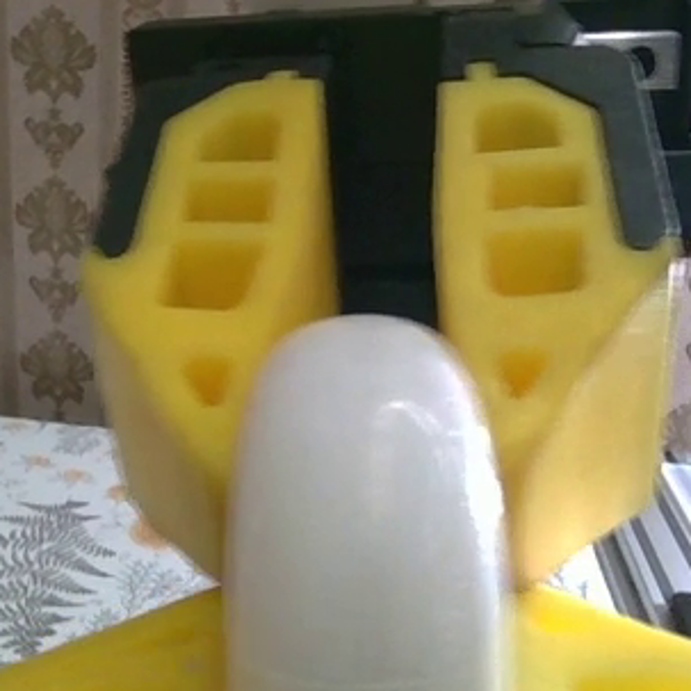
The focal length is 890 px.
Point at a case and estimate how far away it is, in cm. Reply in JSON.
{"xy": [363, 550], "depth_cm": 5.9}
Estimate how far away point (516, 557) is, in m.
0.08
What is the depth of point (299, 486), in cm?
6.2
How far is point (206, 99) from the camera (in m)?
0.12
